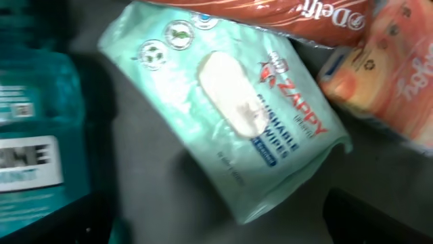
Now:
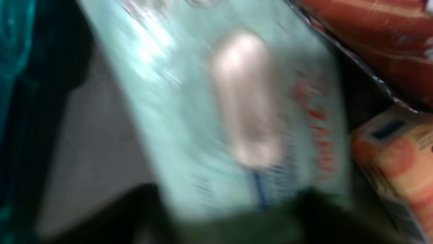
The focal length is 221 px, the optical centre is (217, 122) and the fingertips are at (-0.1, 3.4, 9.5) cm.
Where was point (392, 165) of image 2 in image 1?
[343, 90]
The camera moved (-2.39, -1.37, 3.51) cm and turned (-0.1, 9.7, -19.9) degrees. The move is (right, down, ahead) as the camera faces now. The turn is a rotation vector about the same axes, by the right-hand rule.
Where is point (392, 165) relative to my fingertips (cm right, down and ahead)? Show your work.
In image 1: (343, 90)
Lens distortion: small
Corrected for the turn = (343, 90) rotated by (0.1, -9.7, 19.9) degrees = (301, 127)
Shift in x = 301 - 392 = -91 px
Pixels from centre = 301 - 217 = 84 px
Depth = (focal length * move right - pixels from centre * move ahead) / shift = (221 * (-2.39) - 84 * 3.51) / (-91) = (-528.19 - 294.84) / (-91) = -823.03 / (-91) = 9.0 cm
Right of the camera = (x - centre x) * depth / focal length = (392 - 217) * 9.0 / 221 = 7.1 cm
Down from the camera = (y - centre y) * depth / focal length = (165 - 122) * 9.0 / 221 = 1.8 cm
Offset = (right, down, depth) - fingertips = (7.1, 1.8, 9.0) - (-0.1, 3.4, 9.5) = (7.2, -1.6, -0.5) cm
Between the fingers? no
